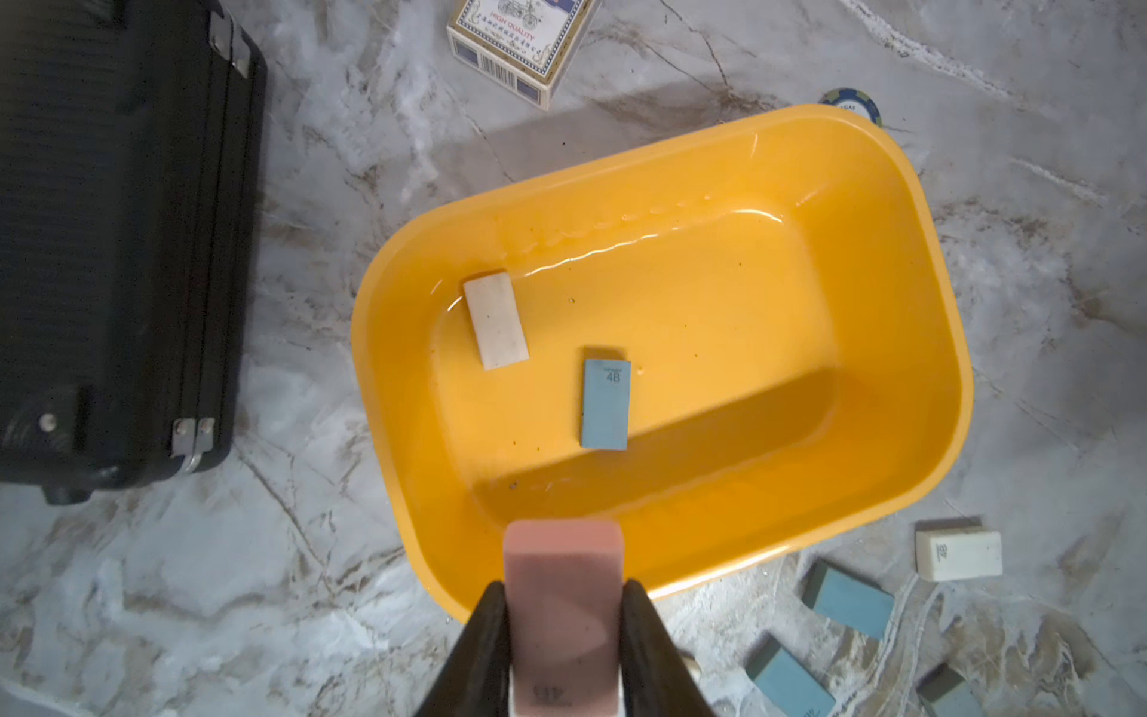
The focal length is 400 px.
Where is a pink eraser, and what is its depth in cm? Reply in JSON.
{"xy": [560, 590], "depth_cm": 7.9}
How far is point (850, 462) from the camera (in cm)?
19.3
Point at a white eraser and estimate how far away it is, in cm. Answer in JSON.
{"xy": [497, 324], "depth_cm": 20.8}
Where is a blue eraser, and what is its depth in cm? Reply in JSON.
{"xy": [606, 404], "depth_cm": 21.0}
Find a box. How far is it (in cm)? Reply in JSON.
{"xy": [894, 298], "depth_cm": 18.3}
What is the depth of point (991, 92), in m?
0.241
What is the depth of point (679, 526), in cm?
19.4
